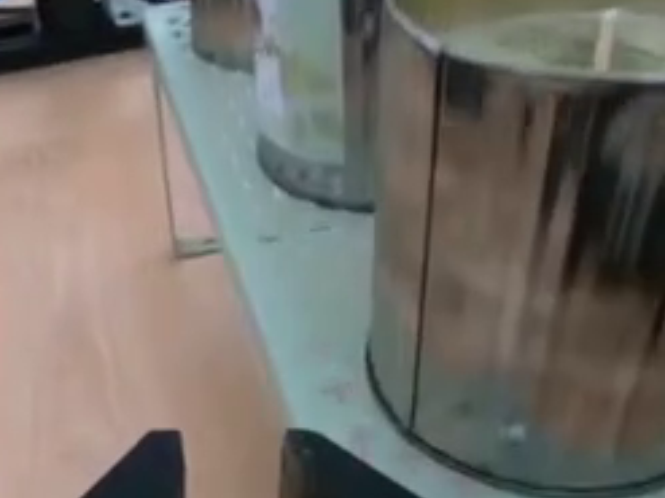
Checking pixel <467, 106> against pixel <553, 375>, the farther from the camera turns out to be pixel <553, 375>.
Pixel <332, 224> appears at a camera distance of 0.26 m.
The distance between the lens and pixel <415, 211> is 0.16 m.
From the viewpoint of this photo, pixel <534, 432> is 0.17 m away.
